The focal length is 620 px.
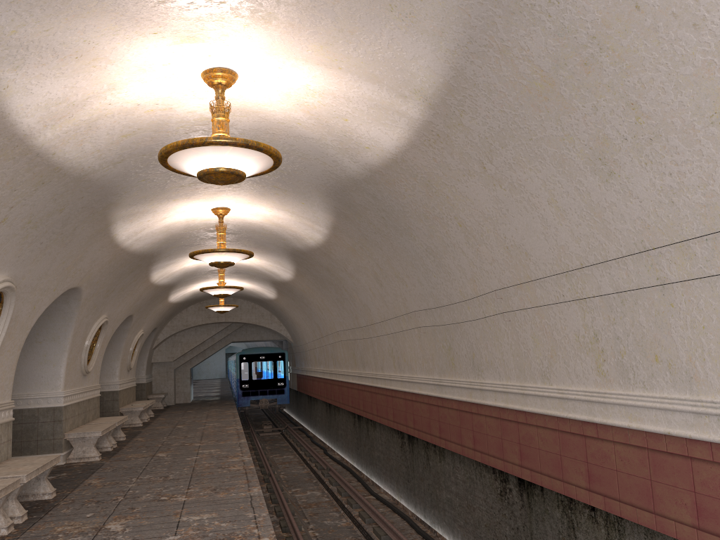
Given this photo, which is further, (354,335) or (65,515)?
(354,335)

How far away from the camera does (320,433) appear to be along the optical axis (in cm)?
1969

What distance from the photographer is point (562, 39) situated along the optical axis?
3556 millimetres

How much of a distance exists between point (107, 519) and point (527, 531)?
4.38m

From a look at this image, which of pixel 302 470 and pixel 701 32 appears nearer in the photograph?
pixel 701 32

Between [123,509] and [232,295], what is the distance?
53.4 ft

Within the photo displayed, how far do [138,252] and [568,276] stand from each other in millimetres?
8216

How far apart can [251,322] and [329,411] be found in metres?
7.11

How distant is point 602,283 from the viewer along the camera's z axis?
15.2ft

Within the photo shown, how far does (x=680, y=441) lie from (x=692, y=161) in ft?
6.03

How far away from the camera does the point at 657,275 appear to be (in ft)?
13.3

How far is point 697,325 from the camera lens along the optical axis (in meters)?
3.81

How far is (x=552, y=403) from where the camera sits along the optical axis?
18.4 ft

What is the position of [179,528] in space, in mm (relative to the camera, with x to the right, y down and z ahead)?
(-1770, 2535, 6118)

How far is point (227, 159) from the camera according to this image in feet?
16.1

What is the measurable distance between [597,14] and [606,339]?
2.46m

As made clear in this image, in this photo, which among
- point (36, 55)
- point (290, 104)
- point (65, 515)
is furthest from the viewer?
point (65, 515)

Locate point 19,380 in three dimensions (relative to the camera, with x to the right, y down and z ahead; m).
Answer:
(-5.81, 1.89, 10.64)

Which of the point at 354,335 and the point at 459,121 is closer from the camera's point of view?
the point at 459,121

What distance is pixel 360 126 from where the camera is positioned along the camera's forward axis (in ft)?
19.4

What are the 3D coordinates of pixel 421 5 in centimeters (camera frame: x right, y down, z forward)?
(39, -166, 393)

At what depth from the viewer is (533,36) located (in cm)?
368

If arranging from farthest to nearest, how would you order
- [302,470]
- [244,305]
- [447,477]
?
[244,305] → [302,470] → [447,477]
